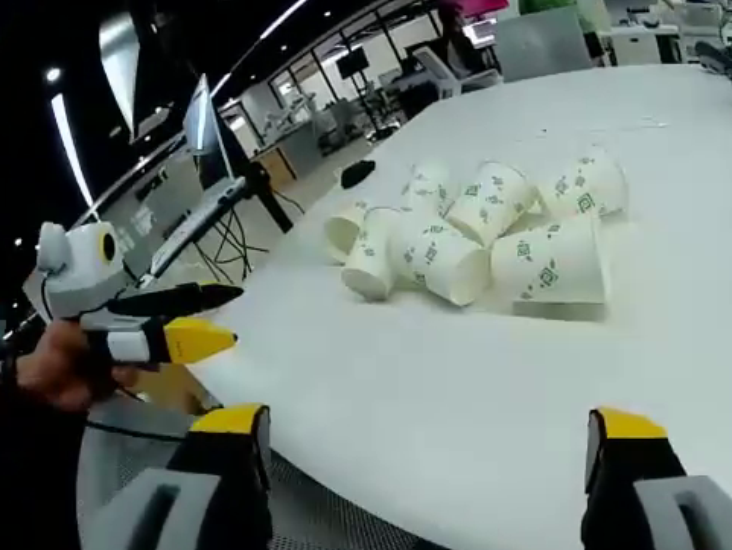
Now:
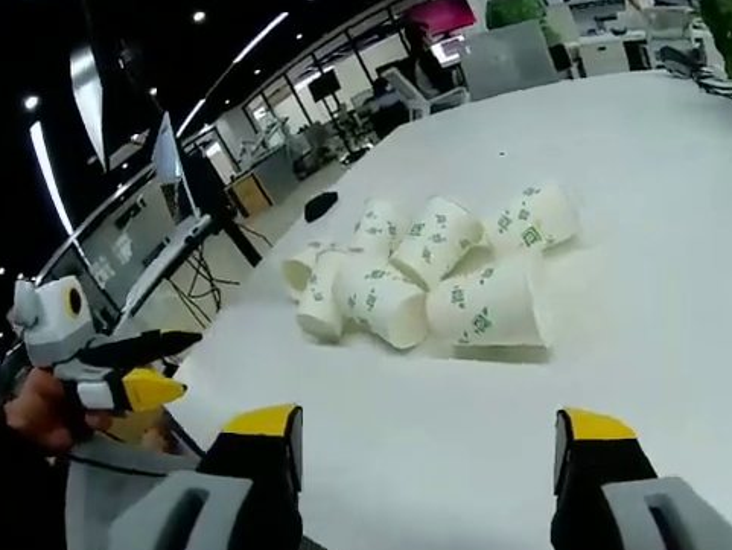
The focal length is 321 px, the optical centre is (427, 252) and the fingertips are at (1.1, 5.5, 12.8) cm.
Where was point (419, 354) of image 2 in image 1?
[476, 310]
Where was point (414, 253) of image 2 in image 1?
[471, 212]
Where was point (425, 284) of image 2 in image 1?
[482, 241]
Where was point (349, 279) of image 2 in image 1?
[404, 234]
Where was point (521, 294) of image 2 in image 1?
[589, 250]
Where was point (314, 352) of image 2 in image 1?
[360, 310]
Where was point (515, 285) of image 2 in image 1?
[582, 241]
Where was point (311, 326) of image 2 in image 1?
[357, 284]
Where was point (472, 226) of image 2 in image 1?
[527, 190]
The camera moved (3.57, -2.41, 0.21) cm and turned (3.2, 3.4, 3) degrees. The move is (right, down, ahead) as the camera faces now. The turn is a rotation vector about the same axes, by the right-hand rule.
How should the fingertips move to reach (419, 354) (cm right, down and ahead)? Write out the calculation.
Same point in image 1: (476, 310)
Lens distortion: small
Without the rotation = (476, 310) rotated by (-3.2, -3.4, -3) degrees = (461, 326)
Shift in x = 461 - 419 = 42 px
Pixels from centre = 461 - 427 = 34 px
Depth = (focal length * move right - pixels from centre * move ahead) / shift = (321 * 3.57 - 34 * 0.21) / 42 = (1145.97 - 7.14) / 42 = 1138.83 / 42 = 27.1 cm
Right of the camera ~ -0.7 cm
Down from the camera ~ 8.9 cm
Offset = (right, down, depth) - fingertips = (-0.7, 8.9, 27.1) - (1.1, 5.5, 12.8) = (-1.8, 3.4, 14.3) cm
If I closed now, would that point be between the fingertips? no
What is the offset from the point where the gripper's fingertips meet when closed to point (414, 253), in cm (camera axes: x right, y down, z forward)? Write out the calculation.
Same point in image 1: (471, 212)
Lens distortion: small
Without the rotation = (471, 212) rotated by (-3.2, -3.4, -3) degrees = (450, 229)
Shift in x = 450 - 414 = 36 px
Pixels from centre = 450 - 427 = 23 px
Depth = (focal length * move right - pixels from centre * move ahead) / shift = (321 * 3.57 - 23 * 0.21) / 36 = (1145.97 - 4.83) / 36 = 1141.14 / 36 = 31.7 cm
Right of the camera = (x - centre x) * depth / focal length = (414 - 427) * 31.7 / 321 = -1.3 cm
Down from the camera = (y - centre y) * depth / focal length = (253 - 252) * 31.7 / 321 = 0.1 cm
Offset = (right, down, depth) - fingertips = (-1.3, 0.1, 31.7) - (1.1, 5.5, 12.8) = (-2.4, -5.4, 18.9) cm
If I closed now, would that point be between the fingertips? no
